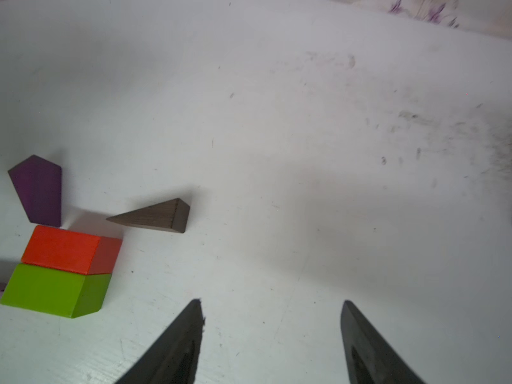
Tell me how much farther the gripper must advance to line up with the green brick at x=44, y=290. (Unit: inches) Answer in JSON.

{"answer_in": 2.2}

Side offset from my fingertips to the green brick at x=44, y=290? (Unit: inches) Answer in JSON. Use signs: + is left.

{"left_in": 7.1}

